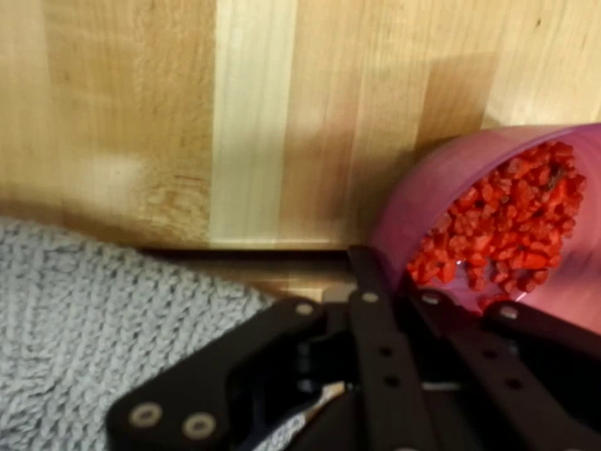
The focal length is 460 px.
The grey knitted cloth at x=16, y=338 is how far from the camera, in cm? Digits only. 16.7
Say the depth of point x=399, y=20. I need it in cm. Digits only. 16.6
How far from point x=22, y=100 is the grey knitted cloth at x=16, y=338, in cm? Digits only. 8.5
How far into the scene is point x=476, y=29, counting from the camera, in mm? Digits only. 172
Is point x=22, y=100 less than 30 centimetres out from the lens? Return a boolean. True
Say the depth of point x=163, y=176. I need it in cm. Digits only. 16.8
